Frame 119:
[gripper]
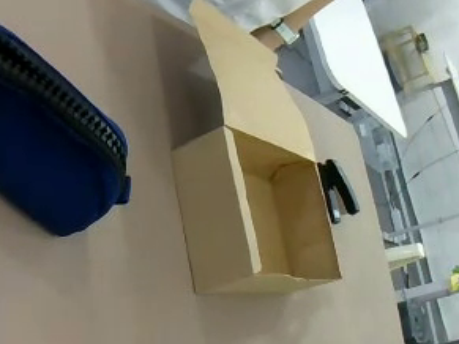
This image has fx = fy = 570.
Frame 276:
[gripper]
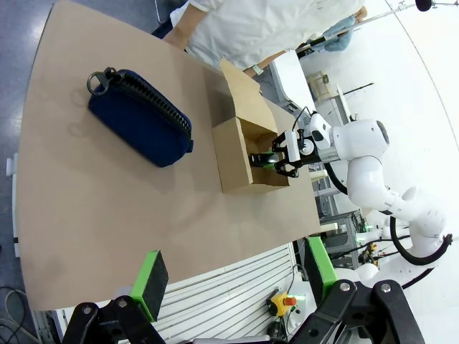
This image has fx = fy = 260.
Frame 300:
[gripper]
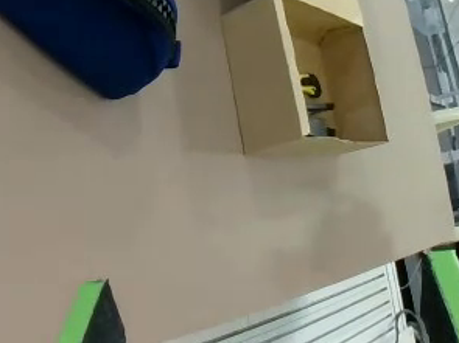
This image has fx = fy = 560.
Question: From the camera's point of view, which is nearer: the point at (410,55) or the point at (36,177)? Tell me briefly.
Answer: It's the point at (36,177).

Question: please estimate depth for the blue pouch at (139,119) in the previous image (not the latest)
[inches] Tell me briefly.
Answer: The camera is 17.4in from the blue pouch at (139,119) in the previous image (not the latest).

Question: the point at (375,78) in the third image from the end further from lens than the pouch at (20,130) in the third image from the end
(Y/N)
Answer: Y

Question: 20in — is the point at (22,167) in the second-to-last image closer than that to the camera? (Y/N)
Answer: Y

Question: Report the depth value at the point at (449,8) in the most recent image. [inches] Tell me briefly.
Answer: That's 156.8in.

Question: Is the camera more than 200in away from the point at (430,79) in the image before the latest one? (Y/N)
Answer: N

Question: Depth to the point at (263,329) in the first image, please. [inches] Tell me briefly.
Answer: Estimated at 29.6in.

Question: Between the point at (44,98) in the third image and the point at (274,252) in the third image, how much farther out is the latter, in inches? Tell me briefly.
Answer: Just about 8.2in.

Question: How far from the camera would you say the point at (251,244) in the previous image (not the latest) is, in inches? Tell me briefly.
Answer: It's 28.0in away.

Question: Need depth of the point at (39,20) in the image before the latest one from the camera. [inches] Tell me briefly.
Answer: Maybe 42.5in.

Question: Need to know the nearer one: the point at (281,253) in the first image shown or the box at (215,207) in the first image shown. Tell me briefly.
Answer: The box at (215,207) in the first image shown sits closer.

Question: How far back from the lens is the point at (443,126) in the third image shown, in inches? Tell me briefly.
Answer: Close to 66.1in.

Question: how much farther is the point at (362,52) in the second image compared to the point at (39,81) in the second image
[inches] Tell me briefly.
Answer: Around 135.5in, I think.

